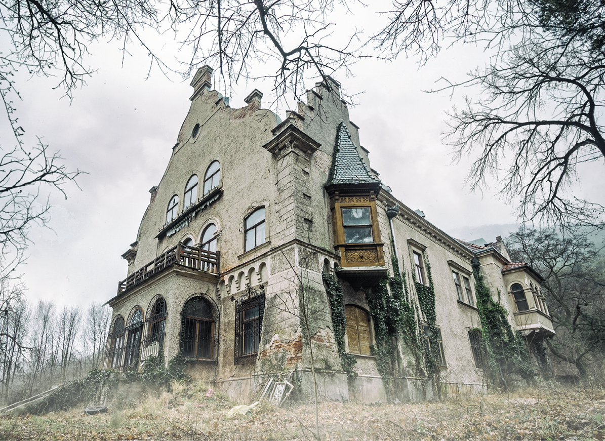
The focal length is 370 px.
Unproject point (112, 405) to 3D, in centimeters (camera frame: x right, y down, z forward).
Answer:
(-613, 595, 1188)

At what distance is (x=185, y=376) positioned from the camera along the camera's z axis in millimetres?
12938

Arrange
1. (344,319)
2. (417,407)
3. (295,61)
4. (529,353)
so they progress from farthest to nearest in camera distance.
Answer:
(529,353)
(344,319)
(417,407)
(295,61)

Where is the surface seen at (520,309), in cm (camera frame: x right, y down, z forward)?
(1396, 570, 2359)

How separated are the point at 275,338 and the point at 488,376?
13.8 metres

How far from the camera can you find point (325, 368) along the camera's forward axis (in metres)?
11.0

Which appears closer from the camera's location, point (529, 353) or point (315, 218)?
point (315, 218)

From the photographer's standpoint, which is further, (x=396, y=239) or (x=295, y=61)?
(x=396, y=239)

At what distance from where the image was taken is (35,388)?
34844 millimetres

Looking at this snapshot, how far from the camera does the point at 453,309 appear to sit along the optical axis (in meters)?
19.2

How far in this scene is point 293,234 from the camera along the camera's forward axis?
1275 cm

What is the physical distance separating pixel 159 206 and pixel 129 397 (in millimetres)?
12711

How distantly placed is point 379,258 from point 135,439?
383 inches

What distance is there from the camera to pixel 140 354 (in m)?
14.7

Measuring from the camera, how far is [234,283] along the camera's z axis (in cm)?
1453

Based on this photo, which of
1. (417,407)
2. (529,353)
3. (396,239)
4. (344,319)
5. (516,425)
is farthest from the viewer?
(529,353)

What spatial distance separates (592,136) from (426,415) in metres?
6.70

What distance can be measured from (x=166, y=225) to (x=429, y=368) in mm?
15411

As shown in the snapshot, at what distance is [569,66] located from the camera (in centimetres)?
650

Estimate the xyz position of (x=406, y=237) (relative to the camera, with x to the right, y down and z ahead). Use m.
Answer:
(5.10, 0.82, 18.11)

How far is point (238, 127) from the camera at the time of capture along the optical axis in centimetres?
1752

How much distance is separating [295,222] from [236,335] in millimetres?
4831

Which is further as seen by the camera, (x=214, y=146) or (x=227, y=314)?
(x=214, y=146)
